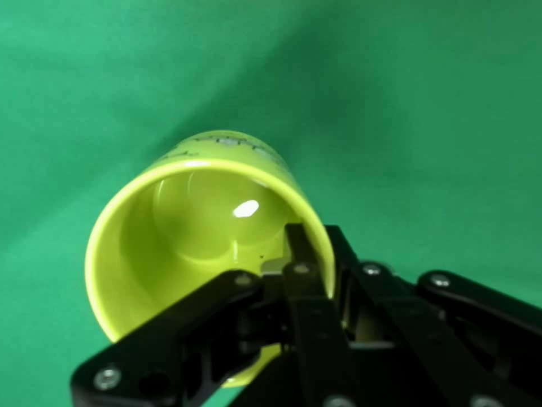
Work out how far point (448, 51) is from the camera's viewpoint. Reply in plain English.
The camera is separated from point (448, 51) by 8.9 in.
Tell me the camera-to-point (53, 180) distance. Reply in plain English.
Seen from the camera, point (53, 180) lies at a depth of 8.9 in.
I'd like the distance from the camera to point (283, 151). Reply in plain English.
The camera sees point (283, 151) at a depth of 9.1 in.
